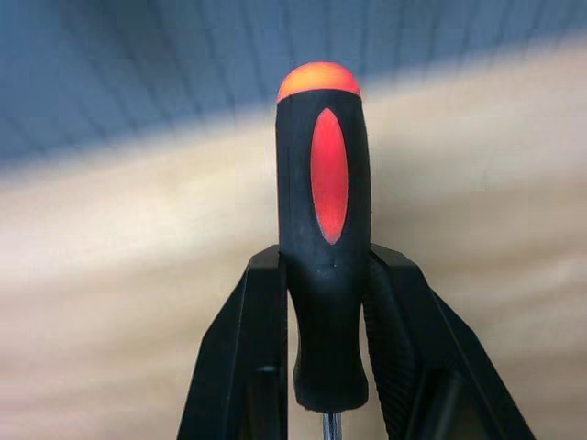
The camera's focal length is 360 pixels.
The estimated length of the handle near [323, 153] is 86 mm.
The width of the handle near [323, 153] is 22 mm.
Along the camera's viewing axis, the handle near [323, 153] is 84 mm out.
